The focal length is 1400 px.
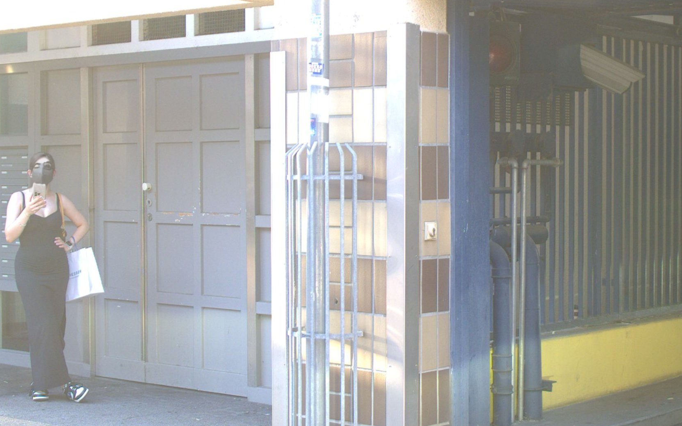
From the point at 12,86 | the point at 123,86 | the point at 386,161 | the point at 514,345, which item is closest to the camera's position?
the point at 386,161

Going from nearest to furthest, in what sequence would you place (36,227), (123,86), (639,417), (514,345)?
1. (514,345)
2. (639,417)
3. (36,227)
4. (123,86)

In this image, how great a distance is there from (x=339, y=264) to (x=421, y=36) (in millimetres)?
1099

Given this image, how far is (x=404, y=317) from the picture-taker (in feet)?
20.2

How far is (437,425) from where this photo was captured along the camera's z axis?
630 centimetres

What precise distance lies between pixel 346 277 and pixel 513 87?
145 cm

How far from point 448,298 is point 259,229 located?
254 centimetres

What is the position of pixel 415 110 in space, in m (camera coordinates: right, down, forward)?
(0.33, -0.45, 6.15)

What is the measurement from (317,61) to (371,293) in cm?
106

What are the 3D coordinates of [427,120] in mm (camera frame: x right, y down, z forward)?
(381, -403, 6186)

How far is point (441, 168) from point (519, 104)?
4.40 ft

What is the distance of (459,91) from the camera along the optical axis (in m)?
6.36

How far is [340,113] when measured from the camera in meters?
6.37

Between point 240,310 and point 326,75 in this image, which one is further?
point 240,310

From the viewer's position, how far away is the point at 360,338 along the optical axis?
248 inches

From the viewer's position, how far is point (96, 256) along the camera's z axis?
8.93 metres

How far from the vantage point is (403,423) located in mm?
6173

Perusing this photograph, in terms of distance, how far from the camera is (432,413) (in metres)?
6.26

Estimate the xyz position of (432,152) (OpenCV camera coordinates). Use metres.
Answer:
(0.41, -0.27, 6.23)

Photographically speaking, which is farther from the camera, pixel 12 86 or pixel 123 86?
pixel 12 86

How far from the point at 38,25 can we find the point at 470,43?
2.91 metres

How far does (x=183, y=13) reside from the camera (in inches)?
288
